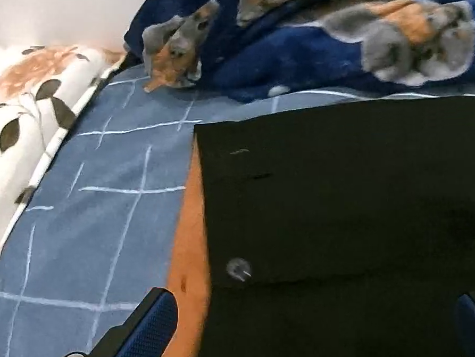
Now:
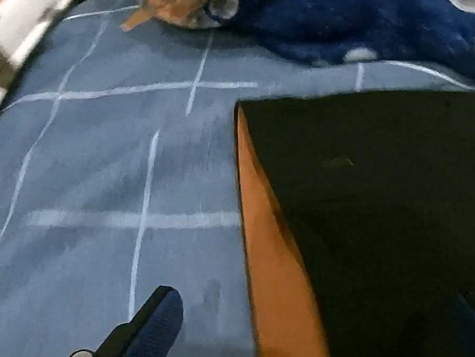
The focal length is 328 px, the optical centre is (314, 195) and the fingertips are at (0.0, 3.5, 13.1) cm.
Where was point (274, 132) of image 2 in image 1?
[212, 141]
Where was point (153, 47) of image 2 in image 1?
[161, 102]
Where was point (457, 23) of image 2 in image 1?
[344, 53]
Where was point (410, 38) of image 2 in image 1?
[310, 72]
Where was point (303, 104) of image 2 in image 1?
[234, 124]
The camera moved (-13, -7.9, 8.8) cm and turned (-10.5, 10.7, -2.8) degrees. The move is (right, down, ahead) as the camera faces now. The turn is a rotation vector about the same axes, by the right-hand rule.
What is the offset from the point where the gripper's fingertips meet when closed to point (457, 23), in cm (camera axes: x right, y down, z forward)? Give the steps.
In image 1: (344, 53)
Lens distortion: too large to triangulate
Depth by eye ≈ 21.3 cm
Right of the camera ≈ 11.2 cm
Down from the camera ≈ -13.4 cm
From the fingertips = (right, down, depth) − fingertips = (11.2, -13.4, 21.3) − (0.0, 3.5, 13.1) = (11.2, -16.9, 8.2) cm
Between the fingers? no
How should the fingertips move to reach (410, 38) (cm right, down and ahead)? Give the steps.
In image 1: (310, 72)
Lens distortion: too large to triangulate
Depth by eye ≈ 21.7 cm
Right of the camera ≈ 7.2 cm
Down from the camera ≈ -11.7 cm
From the fingertips = (right, down, depth) − fingertips = (7.2, -11.7, 21.7) − (0.0, 3.5, 13.1) = (7.2, -15.2, 8.6) cm
Between the fingers? no
